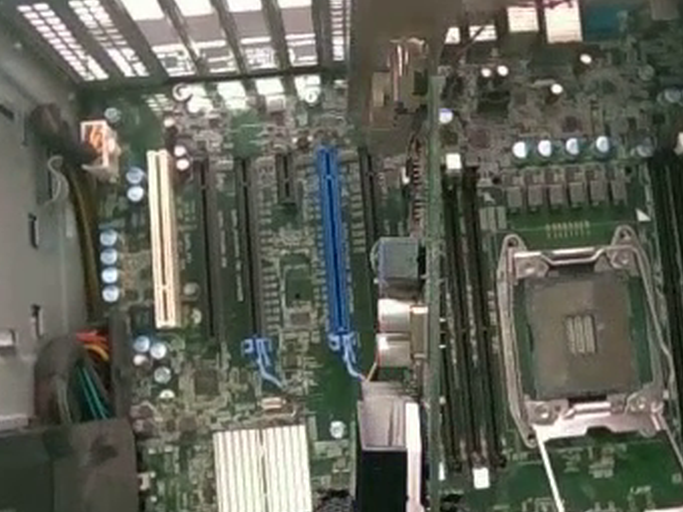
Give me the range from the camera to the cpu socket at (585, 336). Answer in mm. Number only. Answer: 381
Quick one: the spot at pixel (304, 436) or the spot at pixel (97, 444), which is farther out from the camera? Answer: spot at pixel (304, 436)
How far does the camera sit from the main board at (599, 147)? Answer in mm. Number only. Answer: 388
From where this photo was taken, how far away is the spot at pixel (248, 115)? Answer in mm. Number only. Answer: 401
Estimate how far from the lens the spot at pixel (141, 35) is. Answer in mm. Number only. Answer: 347
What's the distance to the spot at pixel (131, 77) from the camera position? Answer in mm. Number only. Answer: 393
